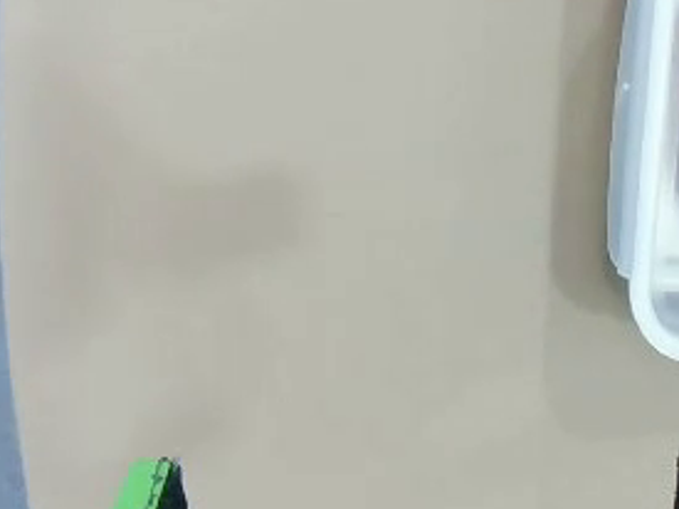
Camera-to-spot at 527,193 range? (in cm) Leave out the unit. 39.0
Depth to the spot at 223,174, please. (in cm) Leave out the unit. 37.8
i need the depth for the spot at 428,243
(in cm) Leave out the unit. 39.1
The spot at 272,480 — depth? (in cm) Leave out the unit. 41.0
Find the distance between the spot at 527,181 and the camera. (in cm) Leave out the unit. 38.8
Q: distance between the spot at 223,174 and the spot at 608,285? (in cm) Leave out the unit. 18.2
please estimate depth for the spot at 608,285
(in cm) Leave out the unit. 40.2
